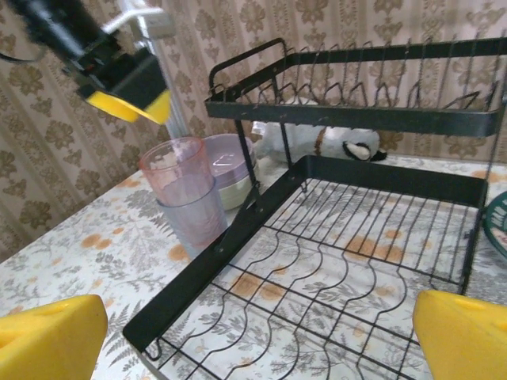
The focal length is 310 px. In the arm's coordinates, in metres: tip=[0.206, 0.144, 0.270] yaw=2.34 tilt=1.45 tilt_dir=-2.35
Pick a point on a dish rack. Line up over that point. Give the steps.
Dish rack: at (303, 292)
Going straight down, the gripper lands: below the image
Offset right in the image: about 0.006 m
Offset up in the image: about 0.211 m
Image right, in the arm's axes = (cos(yaw), sin(yaw)) = (cos(2.34), sin(2.34)) = (-0.696, 0.718)
Image up, in the arm's axes = (-sin(yaw), cos(yaw)) = (-0.718, -0.696)
Move = offset right * image right + offset up * image up = 0.006 * (-0.696, 0.718) + 0.211 * (-0.718, -0.696) = (-0.156, -0.143) m
Goal = tip + move = (0.206, 0.144) + (-0.156, -0.143) = (0.050, 0.001) m
Length of the move = sqrt((-0.156)^2 + (-0.143)^2) = 0.212 m
Already lined up (within 0.02 m)? 0.212 >= 0.02, so no
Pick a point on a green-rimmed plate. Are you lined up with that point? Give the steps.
Green-rimmed plate: at (495, 222)
Going straight down, the gripper lands: below the image
Offset right in the image: about 0.263 m
Offset up in the image: about 0.246 m
Image right, in the arm's axes = (cos(yaw), sin(yaw)) = (cos(2.34), sin(2.34)) = (-0.696, 0.718)
Image up, in the arm's axes = (-sin(yaw), cos(yaw)) = (-0.718, -0.696)
Move = offset right * image right + offset up * image up = 0.263 * (-0.696, 0.718) + 0.246 * (-0.718, -0.696) = (-0.360, 0.018) m
Goal = tip + move = (0.206, 0.144) + (-0.360, 0.018) = (-0.154, 0.162) m
Length of the move = sqrt((-0.360)^2 + 0.018^2) = 0.360 m
Lined up (within 0.02 m)? 0.360 >= 0.02, so no
